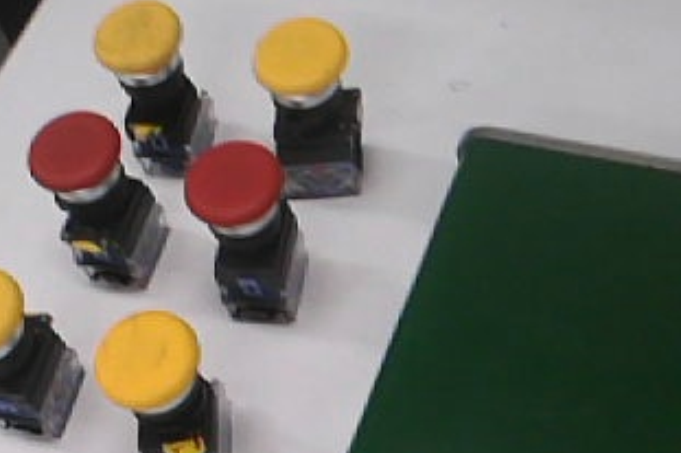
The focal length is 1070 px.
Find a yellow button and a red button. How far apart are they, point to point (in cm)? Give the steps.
Yellow button: pixel (303, 53), depth ≈ 42.2 cm
Red button: pixel (235, 180), depth ≈ 39.9 cm
Gap in the image plane ≈ 5.9 cm
Depth gap = 42.2 − 39.9 = 2.3 cm
Distance = √(gap in the image plane² + depth gap²) = √(5.9² + 2.3²) = 6.3 cm
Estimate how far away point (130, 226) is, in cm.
45.3
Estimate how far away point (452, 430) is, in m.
0.343
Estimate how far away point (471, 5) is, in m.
0.518
